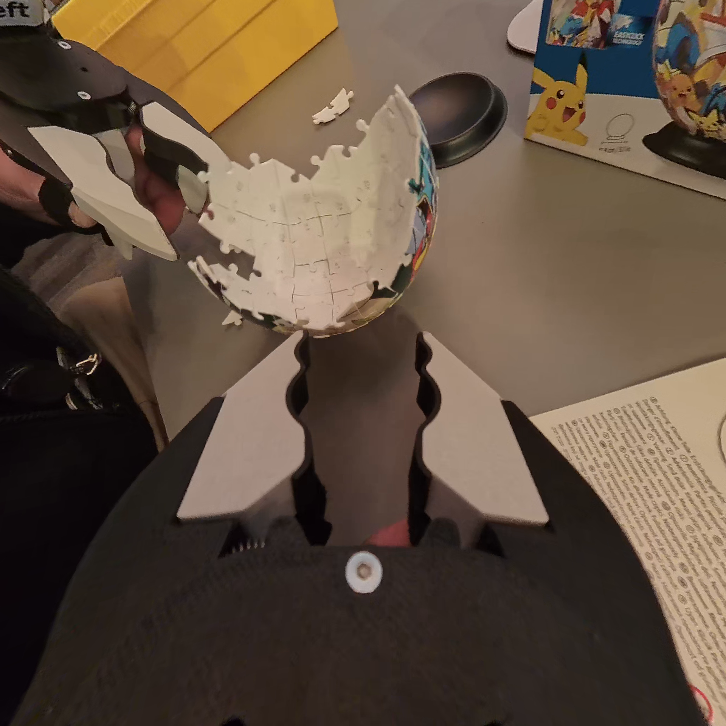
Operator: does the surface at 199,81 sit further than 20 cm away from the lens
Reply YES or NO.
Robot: YES
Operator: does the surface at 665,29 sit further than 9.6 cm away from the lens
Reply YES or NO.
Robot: YES
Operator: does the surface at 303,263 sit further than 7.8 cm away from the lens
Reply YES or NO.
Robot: YES
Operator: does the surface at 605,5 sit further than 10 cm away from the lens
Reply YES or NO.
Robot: YES
